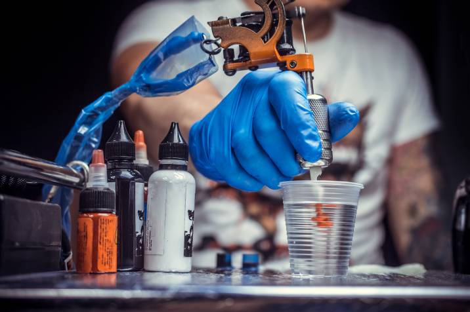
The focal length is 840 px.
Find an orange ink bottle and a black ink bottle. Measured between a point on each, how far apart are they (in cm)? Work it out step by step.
Orange ink bottle: at (97, 223), depth ≈ 67.8 cm
Black ink bottle: at (126, 198), depth ≈ 72.1 cm
Gap across the image ≈ 2.5 cm
Depth gap = 72.1 − 67.8 = 4.3 cm
Distance = √(gap across the image² + depth gap²) = √(2.5² + 4.3²) = 5.0 cm
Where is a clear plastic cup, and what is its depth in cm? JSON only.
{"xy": [320, 225], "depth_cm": 68.8}
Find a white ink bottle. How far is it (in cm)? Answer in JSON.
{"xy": [170, 208], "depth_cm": 71.5}
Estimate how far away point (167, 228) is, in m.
0.714
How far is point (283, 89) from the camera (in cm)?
73.5
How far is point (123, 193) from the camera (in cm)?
72.0
